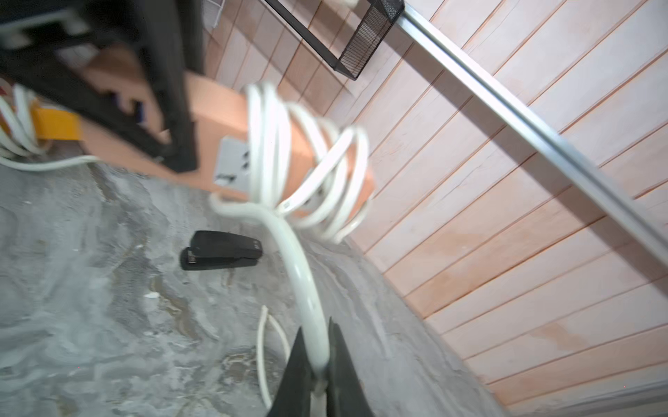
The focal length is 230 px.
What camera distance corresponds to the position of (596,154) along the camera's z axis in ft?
1.21

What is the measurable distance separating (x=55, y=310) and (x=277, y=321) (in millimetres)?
222

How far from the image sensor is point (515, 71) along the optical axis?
1.273 feet

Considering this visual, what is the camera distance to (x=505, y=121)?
1.236 feet

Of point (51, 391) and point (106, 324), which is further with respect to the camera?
point (106, 324)

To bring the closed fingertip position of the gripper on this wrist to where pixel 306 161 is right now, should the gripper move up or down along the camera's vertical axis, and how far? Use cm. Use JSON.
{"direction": "up", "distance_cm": 7.3}

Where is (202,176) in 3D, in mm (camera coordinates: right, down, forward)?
(-65, -15, 129)

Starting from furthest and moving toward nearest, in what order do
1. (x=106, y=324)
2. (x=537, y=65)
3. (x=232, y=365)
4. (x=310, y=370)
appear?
(x=537, y=65) > (x=232, y=365) > (x=106, y=324) > (x=310, y=370)

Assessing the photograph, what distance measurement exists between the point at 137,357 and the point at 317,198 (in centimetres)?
24.0

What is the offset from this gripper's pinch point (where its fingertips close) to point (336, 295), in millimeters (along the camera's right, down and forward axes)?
(28, 99, 323)

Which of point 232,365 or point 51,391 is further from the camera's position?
point 232,365

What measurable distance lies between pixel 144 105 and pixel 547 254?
606 mm

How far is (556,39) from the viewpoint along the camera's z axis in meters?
0.36

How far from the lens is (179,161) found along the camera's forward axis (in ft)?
0.38

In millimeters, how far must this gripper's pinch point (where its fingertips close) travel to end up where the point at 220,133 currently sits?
99

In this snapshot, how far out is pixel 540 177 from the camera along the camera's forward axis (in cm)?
40.8

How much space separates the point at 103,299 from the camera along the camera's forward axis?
235mm

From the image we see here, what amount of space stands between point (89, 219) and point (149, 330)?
145mm

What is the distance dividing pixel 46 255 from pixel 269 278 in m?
0.24

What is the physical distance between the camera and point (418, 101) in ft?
1.51

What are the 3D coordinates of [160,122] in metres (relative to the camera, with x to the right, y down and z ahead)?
(-0.073, -0.035, 0.107)

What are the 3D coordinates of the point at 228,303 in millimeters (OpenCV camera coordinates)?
(-120, 118, 303)

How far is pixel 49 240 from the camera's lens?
0.788 feet

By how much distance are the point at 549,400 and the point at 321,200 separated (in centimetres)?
68.3

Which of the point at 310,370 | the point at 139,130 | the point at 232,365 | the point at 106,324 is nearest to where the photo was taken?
the point at 310,370

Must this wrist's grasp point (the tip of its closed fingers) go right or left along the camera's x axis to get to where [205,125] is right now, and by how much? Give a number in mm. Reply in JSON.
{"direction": "left", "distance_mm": 55}

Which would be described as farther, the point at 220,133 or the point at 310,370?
the point at 220,133
